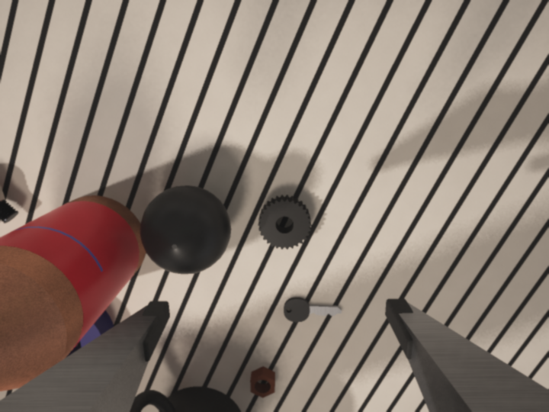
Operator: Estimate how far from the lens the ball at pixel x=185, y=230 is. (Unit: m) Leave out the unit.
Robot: 0.221
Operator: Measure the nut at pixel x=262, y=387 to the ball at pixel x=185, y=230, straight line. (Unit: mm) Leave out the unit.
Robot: 166
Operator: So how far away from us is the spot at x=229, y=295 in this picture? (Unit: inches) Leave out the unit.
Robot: 11.6
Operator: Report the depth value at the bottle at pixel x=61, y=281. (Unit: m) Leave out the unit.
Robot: 0.184
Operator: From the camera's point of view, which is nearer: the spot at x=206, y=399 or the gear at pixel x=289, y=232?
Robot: gear at pixel x=289, y=232
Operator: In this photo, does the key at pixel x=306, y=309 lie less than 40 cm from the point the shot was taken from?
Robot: yep
